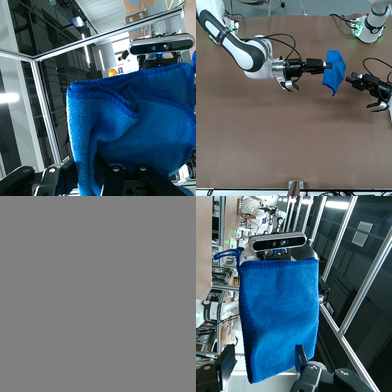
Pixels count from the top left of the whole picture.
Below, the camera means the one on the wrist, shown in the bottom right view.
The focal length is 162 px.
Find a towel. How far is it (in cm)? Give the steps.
Pixel: (280, 316)
Opposite edges: (277, 260), (280, 372)
Span in the image = sqrt((280 - 277)**2 + (372 - 260)**2) = 112 px
True span ~ 12.6 cm
Depth = focal length * true span / span in the image = 162 * 12.6 / 112 = 18.2 cm
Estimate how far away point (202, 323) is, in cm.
102.1
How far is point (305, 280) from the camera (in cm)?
17.8
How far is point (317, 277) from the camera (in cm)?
18.7
